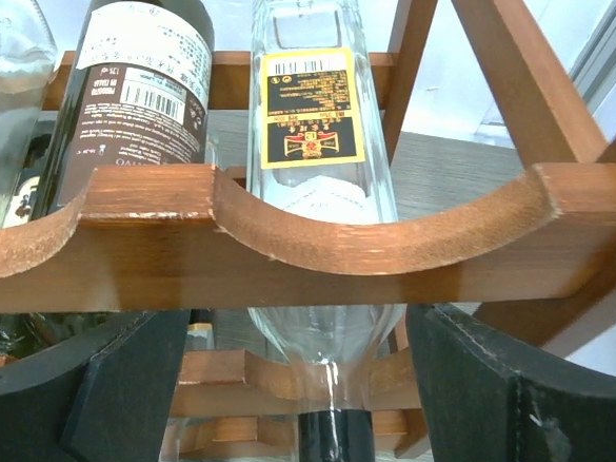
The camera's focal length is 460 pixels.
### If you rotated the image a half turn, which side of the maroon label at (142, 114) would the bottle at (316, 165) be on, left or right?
left

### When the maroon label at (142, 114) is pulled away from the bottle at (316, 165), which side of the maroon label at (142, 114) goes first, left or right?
left

